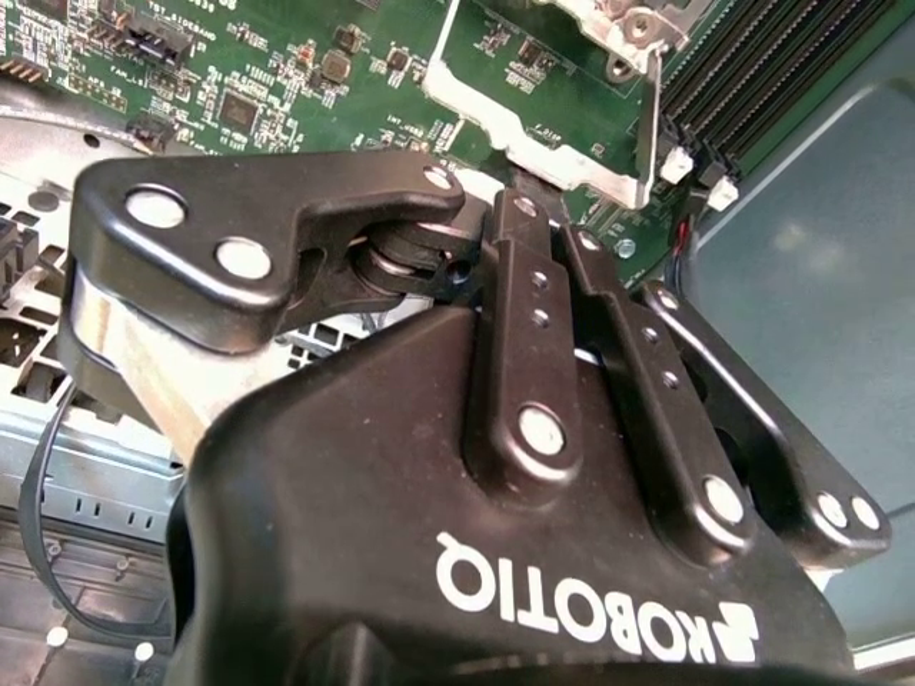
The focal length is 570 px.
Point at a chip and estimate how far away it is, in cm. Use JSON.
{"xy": [236, 113], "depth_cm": 17.3}
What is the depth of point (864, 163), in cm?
15.7
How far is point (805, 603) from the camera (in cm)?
8.2
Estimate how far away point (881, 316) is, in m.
0.137
